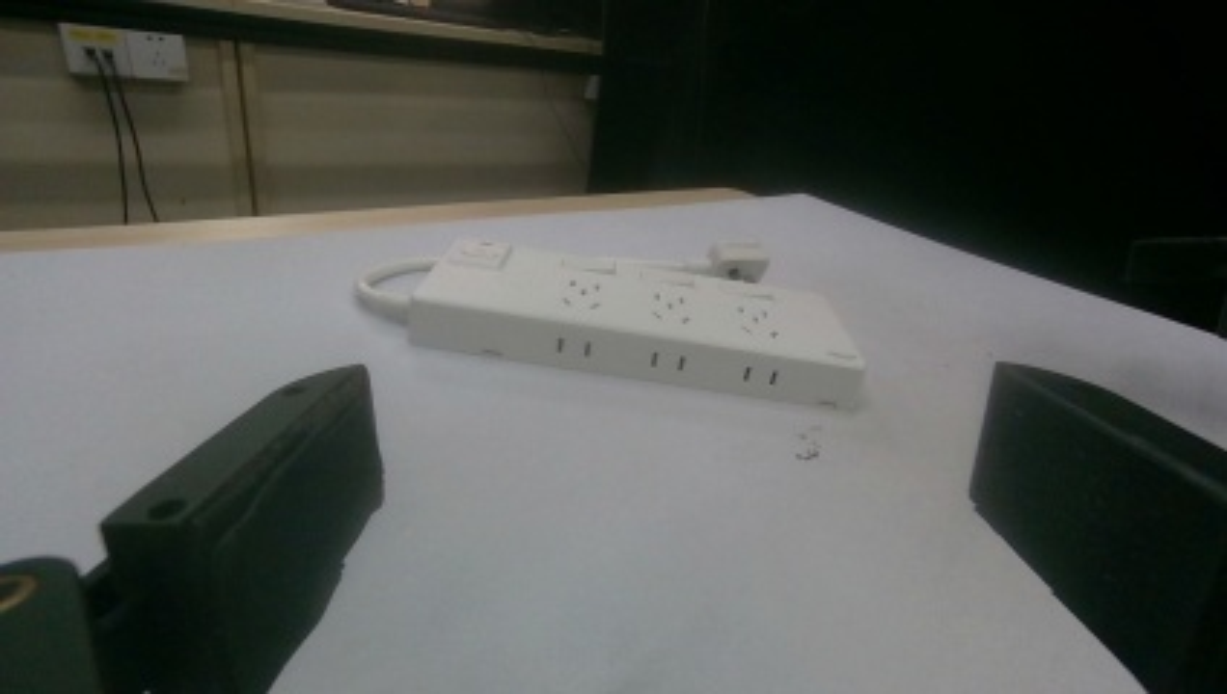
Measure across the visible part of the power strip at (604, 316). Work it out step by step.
Real size ≈ 21.1 cm
Edges: (417, 287), (861, 356)
Size in pixels = √((861 − 417)² + (356 − 287)²) = 449 px
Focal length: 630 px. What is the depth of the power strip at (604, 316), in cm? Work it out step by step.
Depth = focal length × real size / size in pixels = 630 × 21.1 / 449 = 29.6 cm
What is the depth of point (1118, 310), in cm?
51.8
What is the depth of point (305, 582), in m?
0.068
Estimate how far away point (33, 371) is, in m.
0.229
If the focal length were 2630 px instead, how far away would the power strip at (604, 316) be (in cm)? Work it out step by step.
Depth = focal length × real size / size in pixels = 2630 × 21.1 / 449 = 123.6 cm
